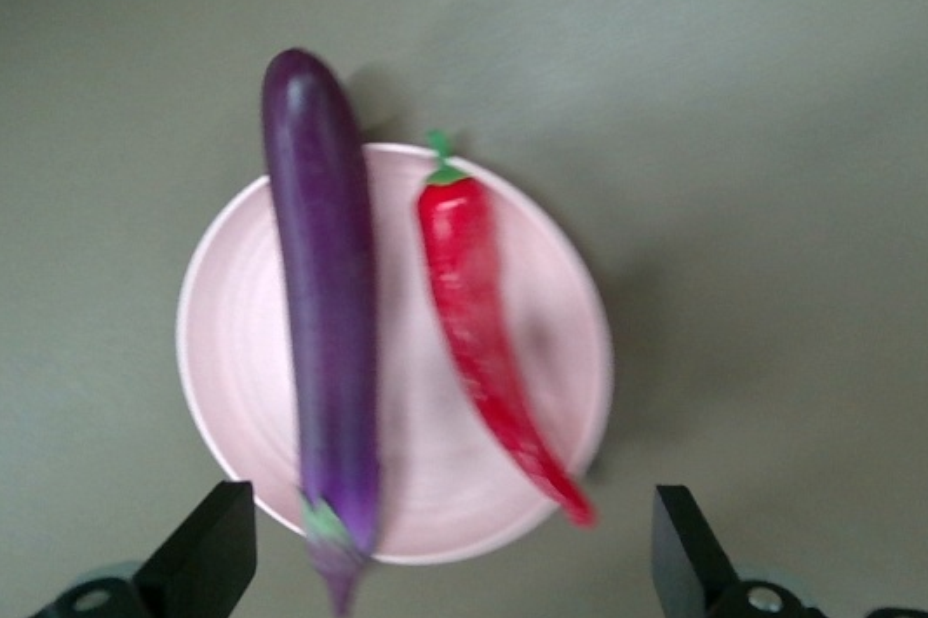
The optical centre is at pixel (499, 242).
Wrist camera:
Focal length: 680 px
Identify the red chili and give its position relative to the camera as x, y, z in cm, using the axes x right, y down, z forward. (-1.9, -1.4, 27.7)
Give three numbers, x, y, z, in cm: the position of the eggplant relative to the camera, with axes x right, y down, z forward. (-7.2, -4.2, 25.7)
